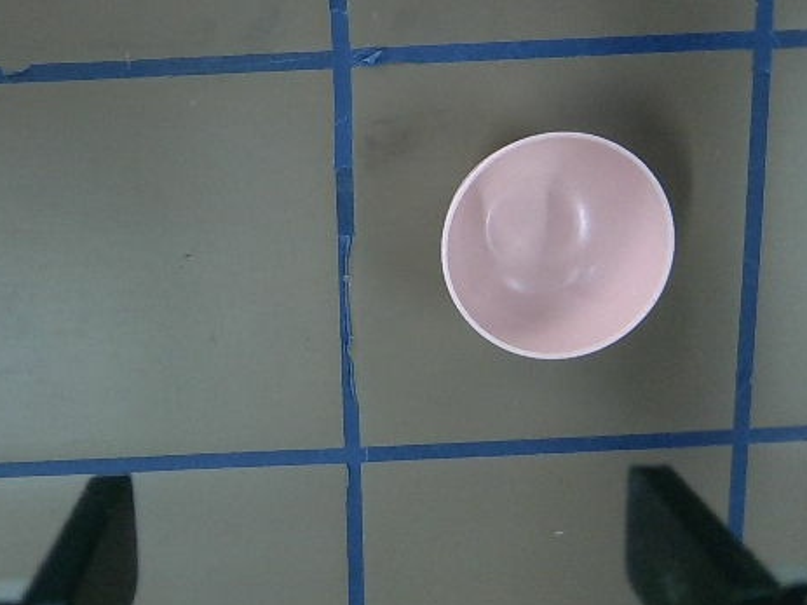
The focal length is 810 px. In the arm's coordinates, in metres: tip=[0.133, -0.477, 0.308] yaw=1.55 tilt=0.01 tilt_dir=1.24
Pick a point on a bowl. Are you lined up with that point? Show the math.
Bowl: at (558, 246)
Where the gripper would land: (334, 241)
Gap right in the picture ~ 0.127 m
Gap up in the picture ~ -0.004 m
Picture right, in the arm's axes = (cos(yaw), sin(yaw)) = (cos(1.55), sin(1.55)) = (0.021, 1.000)
Picture up, in the arm's axes = (-sin(yaw), cos(yaw)) = (-1.000, 0.021)
Move = gap right * picture right + gap up * picture up = 0.127 * (0.021, 1.000) + (-0.004) * (-1.000, 0.021) = (0.007, 0.127) m
New position = tip + move = (0.133, -0.477) + (0.007, 0.127) = (0.140, -0.350) m
Distance to move = sqrt(0.007**2 + 0.127**2) = 0.127 m
Lined up (within 0.02 m)? 0.127 >= 0.02, so no
